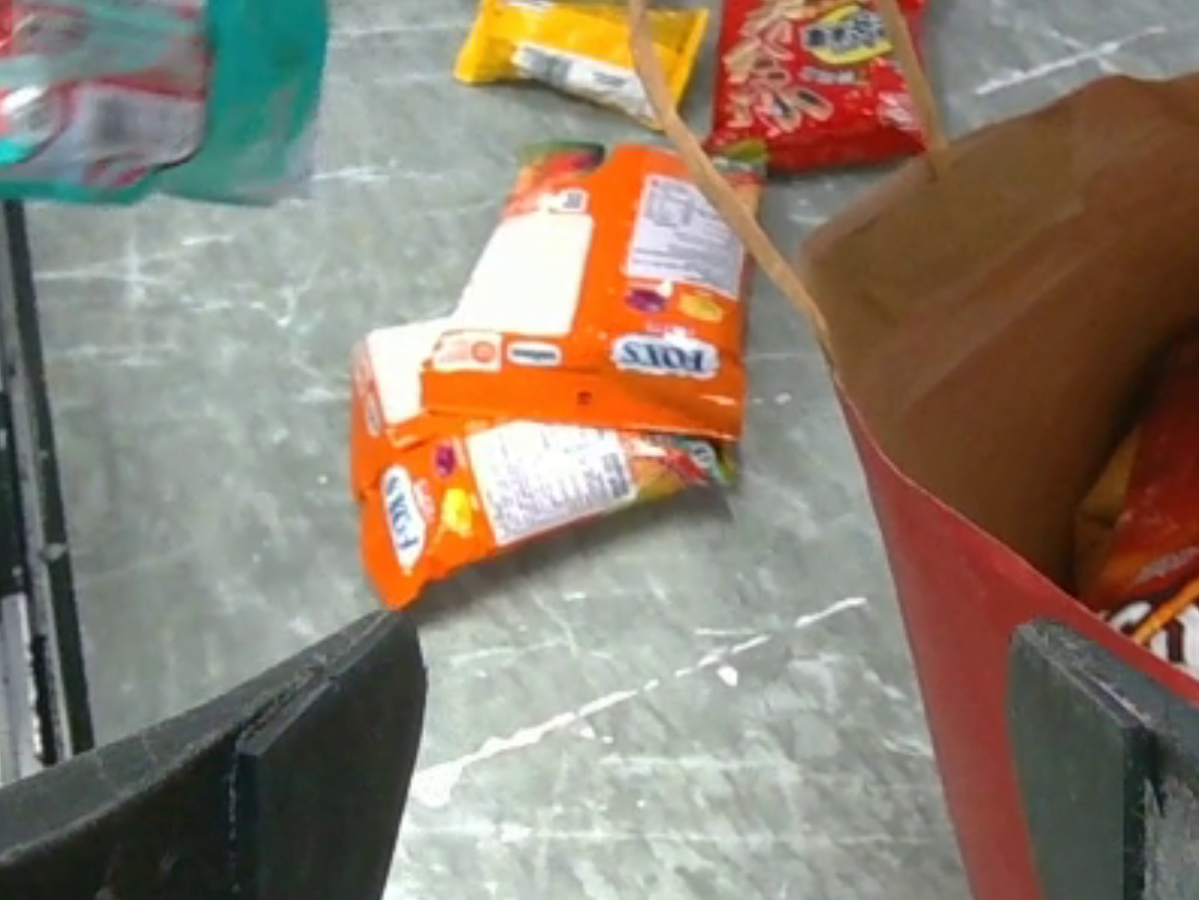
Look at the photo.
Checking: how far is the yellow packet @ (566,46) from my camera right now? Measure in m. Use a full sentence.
The yellow packet @ (566,46) appears at a camera distance of 0.601 m.
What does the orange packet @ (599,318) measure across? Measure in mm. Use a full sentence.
To fit around the orange packet @ (599,318), the fingers should spread 116 mm.
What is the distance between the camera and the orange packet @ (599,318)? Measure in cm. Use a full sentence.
The orange packet @ (599,318) lies at roughly 49.4 cm from the camera.
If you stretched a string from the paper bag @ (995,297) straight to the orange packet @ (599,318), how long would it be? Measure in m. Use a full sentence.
In the real scene, the paper bag @ (995,297) and the orange packet @ (599,318) are separated by 0.202 m, point to point.
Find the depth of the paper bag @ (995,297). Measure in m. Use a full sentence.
Relative to the camera, the paper bag @ (995,297) sits at a depth of 0.345 m.
